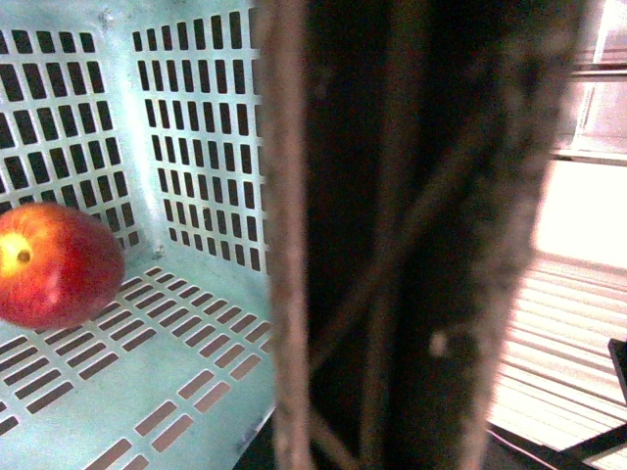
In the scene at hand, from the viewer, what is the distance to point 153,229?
31.8 centimetres

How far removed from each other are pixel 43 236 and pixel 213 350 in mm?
115

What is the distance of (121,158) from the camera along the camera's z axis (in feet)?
0.930

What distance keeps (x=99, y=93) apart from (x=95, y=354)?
0.561 ft

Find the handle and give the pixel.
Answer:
[393,246]

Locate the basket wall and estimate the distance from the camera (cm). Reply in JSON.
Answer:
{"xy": [196, 117], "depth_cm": 25.4}

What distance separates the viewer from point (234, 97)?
0.766ft

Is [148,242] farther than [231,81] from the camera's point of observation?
Yes

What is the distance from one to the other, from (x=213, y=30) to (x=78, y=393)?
8.63 inches

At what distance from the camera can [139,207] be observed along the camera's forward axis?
30.6cm

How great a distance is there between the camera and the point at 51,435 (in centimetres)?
19.7

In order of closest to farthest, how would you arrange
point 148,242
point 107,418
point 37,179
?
point 107,418 → point 37,179 → point 148,242

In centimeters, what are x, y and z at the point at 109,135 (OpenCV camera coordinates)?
(-14.3, -7.3, 27.2)

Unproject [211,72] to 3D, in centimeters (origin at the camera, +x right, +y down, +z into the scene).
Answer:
(-6.2, -10.1, 23.6)

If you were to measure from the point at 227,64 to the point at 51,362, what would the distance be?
205mm

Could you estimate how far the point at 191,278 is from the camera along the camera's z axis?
306 mm

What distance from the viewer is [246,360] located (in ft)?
0.790

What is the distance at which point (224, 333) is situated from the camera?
0.262 meters

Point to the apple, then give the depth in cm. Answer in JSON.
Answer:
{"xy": [55, 263], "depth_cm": 20.1}

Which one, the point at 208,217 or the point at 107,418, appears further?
the point at 208,217
